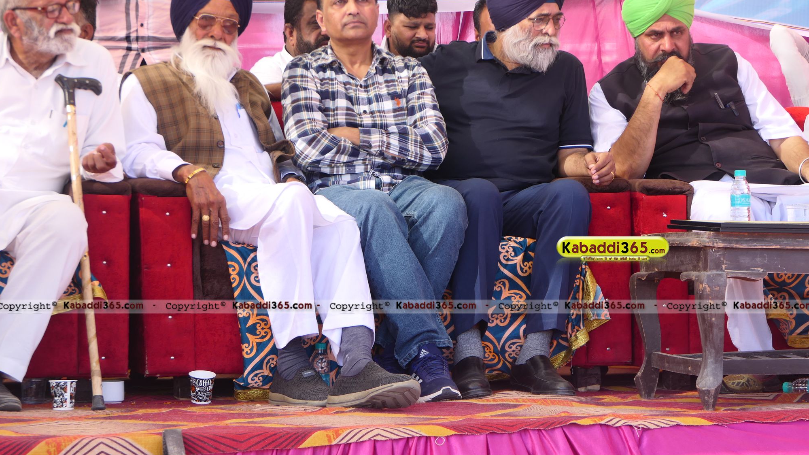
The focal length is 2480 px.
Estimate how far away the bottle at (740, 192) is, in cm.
655.0
